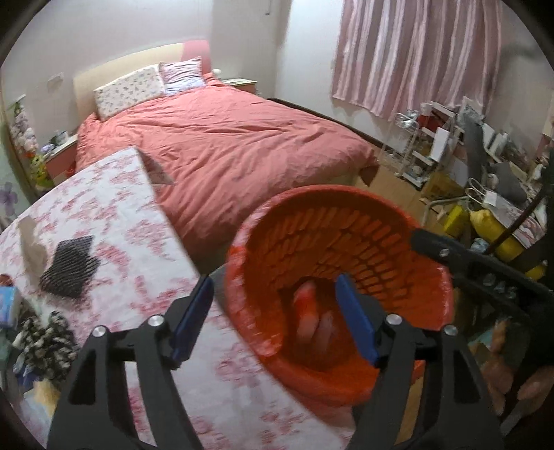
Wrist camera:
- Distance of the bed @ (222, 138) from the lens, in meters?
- Approximately 0.916 meters.
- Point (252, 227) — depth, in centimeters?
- The camera is 23.8 centimeters from point (252, 227).
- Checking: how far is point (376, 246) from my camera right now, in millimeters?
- Roughly 322 millimeters.
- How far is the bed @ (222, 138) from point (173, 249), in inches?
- approx 33.4 inches
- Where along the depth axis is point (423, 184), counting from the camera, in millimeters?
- The camera is 1550 millimeters from point (423, 184).
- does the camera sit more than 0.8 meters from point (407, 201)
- Yep.
